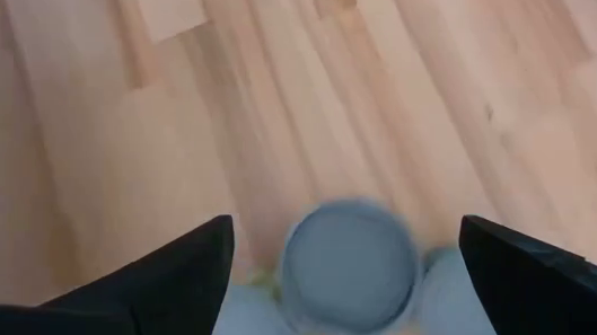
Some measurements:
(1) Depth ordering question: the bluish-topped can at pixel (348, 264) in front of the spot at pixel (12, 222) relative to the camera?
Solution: Yes
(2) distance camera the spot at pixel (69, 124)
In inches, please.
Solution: 10.1
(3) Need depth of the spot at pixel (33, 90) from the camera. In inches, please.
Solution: 10.4
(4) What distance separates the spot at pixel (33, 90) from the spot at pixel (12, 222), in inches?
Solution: 3.6
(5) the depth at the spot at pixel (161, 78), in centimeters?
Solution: 25.3
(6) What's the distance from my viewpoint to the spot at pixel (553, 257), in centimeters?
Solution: 7.2
